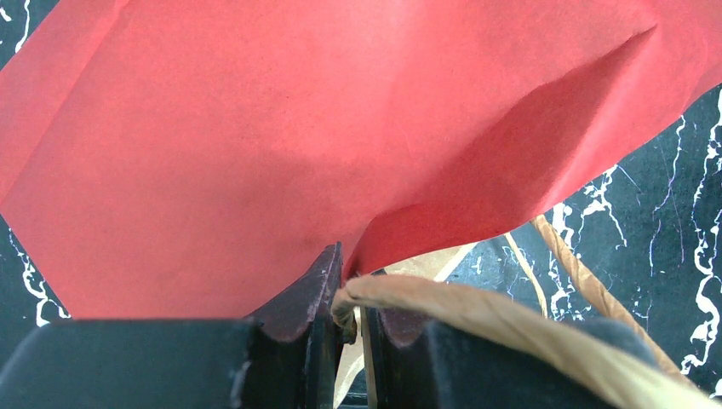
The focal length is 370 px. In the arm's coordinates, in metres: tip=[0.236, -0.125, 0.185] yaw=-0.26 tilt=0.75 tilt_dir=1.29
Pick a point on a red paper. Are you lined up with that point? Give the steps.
Red paper: at (237, 132)
Where the gripper would land if lowered vertically: (350, 222)
Offset right in the image ≈ -0.071 m
Offset up in the image ≈ 0.056 m
Image right, in the arm's axes = (cos(yaw), sin(yaw)) = (cos(-0.26), sin(-0.26)) = (0.966, -0.257)
Image up, in the arm's axes = (-sin(yaw), cos(yaw)) = (0.257, 0.966)
Move = offset right · image right + offset up · image up = -0.071 · (0.966, -0.257) + 0.056 · (0.257, 0.966) = (-0.054, 0.072) m
Goal = tip + move = (0.236, -0.125) + (-0.054, 0.072) = (0.182, -0.053) m
Length of the move = √((-0.054)² + 0.072²) = 0.090 m
Lined up (within 0.02 m)? 0.090 ≥ 0.02, so no
